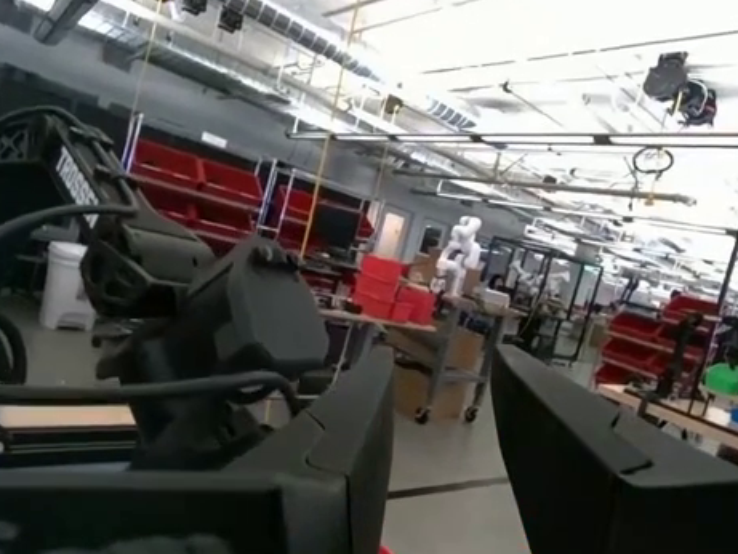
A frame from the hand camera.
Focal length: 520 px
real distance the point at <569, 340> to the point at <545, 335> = 25 cm
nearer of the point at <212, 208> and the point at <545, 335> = The point at <212, 208>
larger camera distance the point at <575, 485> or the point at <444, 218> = The point at <444, 218>
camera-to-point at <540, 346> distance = 525 cm
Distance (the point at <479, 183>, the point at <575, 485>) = 550 cm
